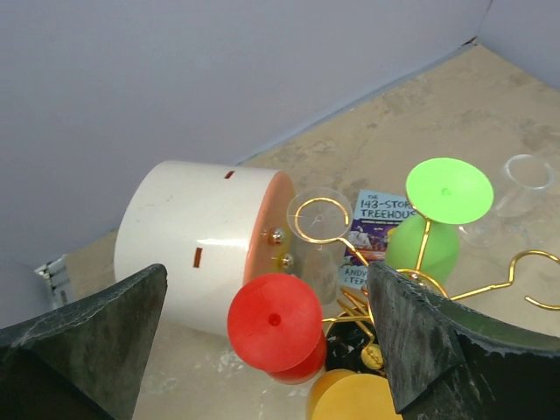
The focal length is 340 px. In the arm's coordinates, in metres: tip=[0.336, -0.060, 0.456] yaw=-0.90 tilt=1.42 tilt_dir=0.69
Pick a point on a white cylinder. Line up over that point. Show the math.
White cylinder: at (199, 219)
Going straight down, the gripper lands at: (291, 341)
Offset right in the image ≈ -0.106 m
Offset up in the image ≈ 0.146 m
Image right, in the arm's axes = (cos(yaw), sin(yaw)) = (cos(-0.90), sin(-0.90)) = (0.622, -0.783)
Image up, in the arm's axes = (-sin(yaw), cos(yaw)) = (0.783, 0.622)
Move = offset right × image right + offset up × image up = -0.106 × (0.622, -0.783) + 0.146 × (0.783, 0.622) = (0.048, 0.174) m
Goal = tip + move = (0.336, -0.060) + (0.048, 0.174) = (0.384, 0.114) m
Distance to move = √(0.048² + 0.174²) = 0.180 m
Lined up already (within 0.02 m)? 0.180 ≥ 0.02, so no
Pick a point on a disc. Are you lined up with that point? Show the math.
Disc: at (448, 190)
Going straight down, the gripper lands at: (291, 341)
Offset right in the image ≈ 0.148 m
Offset up in the image ≈ 0.129 m
Image right, in the arm's axes = (cos(yaw), sin(yaw)) = (cos(-0.90), sin(-0.90)) = (0.622, -0.783)
Image up, in the arm's axes = (-sin(yaw), cos(yaw)) = (0.783, 0.622)
Move = offset right × image right + offset up × image up = 0.148 × (0.622, -0.783) + 0.129 × (0.783, 0.622) = (0.193, -0.036) m
Goal = tip + move = (0.336, -0.060) + (0.193, -0.036) = (0.529, -0.096) m
Distance to move = √(0.193² + (-0.036)²) = 0.196 m
Lined up (within 0.02 m)? 0.196 ≥ 0.02, so no
